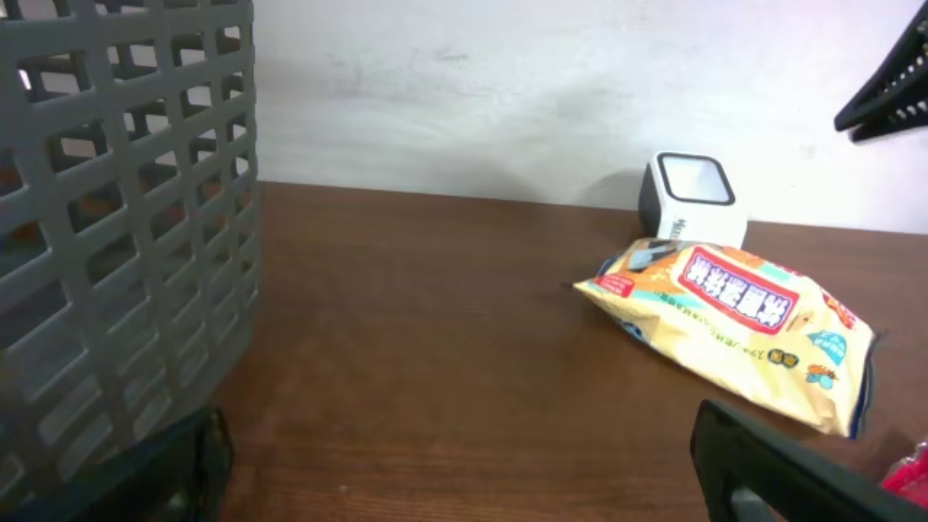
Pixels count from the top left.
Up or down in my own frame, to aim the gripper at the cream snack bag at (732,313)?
For pointing at the cream snack bag at (732,313), the required vertical shift in gripper coordinates is down.
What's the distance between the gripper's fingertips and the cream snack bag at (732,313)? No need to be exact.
The fingertips are 33cm from the cream snack bag at (732,313).
